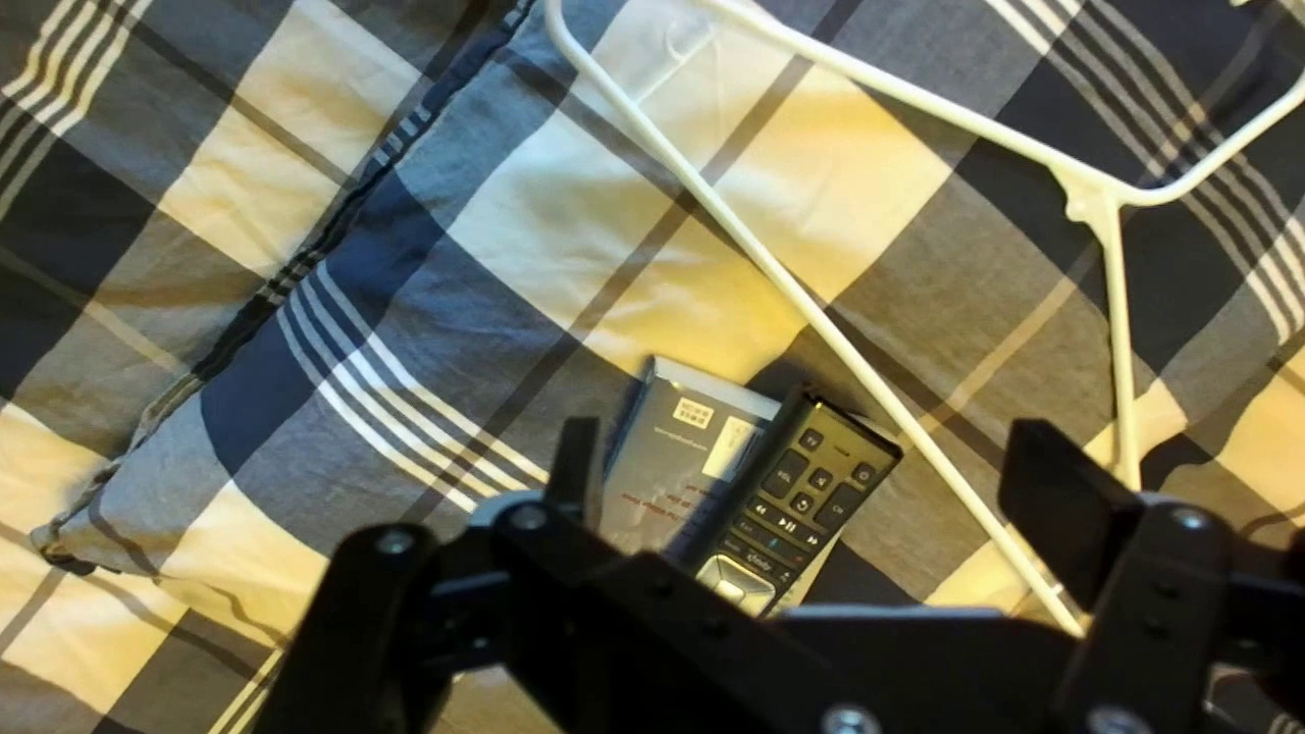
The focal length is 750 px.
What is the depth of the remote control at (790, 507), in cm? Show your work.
Physical span ≈ 4.8 cm
Opposite edges: (739, 470), (832, 538)
Apparent span = sqrt((832 - 739)^2 + (538 - 470)^2) = 115 px
Distance from the camera = focal length * physical span / apparent span = 750 * 4.8 / 115 = 31.3 cm
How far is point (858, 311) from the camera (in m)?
0.325
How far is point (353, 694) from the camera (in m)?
0.081
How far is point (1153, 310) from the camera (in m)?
0.343
